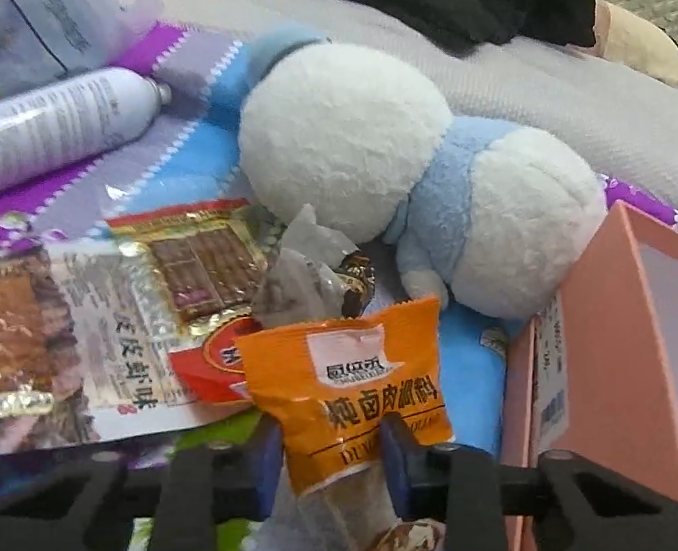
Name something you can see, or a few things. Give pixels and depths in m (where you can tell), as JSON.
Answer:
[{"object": "white spray can", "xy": [13, 148], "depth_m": 0.268}, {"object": "pink box", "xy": [596, 357], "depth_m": 0.189}, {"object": "crumpled clear wrapper", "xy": [312, 258]}, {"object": "white-and-blue plush toy", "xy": [388, 176], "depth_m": 0.275}, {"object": "orange seasoning packet", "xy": [353, 372]}]

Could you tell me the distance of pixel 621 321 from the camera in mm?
180

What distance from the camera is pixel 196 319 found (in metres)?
0.255

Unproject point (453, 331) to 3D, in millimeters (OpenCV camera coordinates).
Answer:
(66, 32, 293)

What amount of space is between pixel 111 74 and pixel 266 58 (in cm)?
11.1

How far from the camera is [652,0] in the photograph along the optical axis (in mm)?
1345

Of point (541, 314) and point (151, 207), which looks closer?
point (541, 314)

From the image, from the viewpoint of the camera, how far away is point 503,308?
28.1 centimetres

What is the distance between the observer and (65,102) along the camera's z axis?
0.292 metres

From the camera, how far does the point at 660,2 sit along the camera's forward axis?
4.401 ft

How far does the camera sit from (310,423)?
0.135 meters

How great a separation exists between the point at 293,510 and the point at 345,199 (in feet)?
0.528

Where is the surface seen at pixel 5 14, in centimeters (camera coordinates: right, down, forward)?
(-19.7, -15.9, 23.3)

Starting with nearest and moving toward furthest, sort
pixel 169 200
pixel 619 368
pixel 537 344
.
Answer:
pixel 619 368
pixel 537 344
pixel 169 200

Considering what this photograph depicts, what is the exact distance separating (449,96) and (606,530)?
1.354 ft

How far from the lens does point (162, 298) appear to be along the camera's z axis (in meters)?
0.254

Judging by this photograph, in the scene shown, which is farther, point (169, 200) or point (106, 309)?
point (169, 200)

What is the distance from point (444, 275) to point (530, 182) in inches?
2.82
